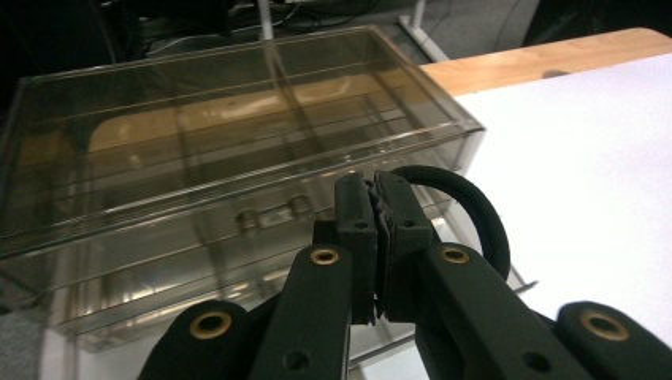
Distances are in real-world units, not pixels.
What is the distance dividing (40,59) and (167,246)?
1.180m

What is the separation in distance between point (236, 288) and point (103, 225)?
0.288ft

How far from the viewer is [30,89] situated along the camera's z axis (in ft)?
0.637

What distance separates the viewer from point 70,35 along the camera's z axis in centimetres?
99.2

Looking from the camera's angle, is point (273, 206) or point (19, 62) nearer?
point (273, 206)

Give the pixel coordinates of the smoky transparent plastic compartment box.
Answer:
(214, 159)

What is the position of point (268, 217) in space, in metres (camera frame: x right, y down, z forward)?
(-0.032, 0.013, 0.162)

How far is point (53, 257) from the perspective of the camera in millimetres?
136

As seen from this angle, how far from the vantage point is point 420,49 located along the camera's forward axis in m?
1.636

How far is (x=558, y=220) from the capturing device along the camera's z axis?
27.5cm

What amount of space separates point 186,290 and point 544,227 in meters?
0.262

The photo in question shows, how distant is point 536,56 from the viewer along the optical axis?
47.3 centimetres

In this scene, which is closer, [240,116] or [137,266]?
[137,266]

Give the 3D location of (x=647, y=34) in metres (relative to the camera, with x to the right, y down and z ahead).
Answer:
(0.463, -0.233, 0.510)

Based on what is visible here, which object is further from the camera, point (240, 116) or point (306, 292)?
point (240, 116)

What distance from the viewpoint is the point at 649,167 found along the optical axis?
31.5 cm

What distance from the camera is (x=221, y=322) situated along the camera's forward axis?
0.060 metres

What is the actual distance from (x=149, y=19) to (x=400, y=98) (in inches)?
71.97
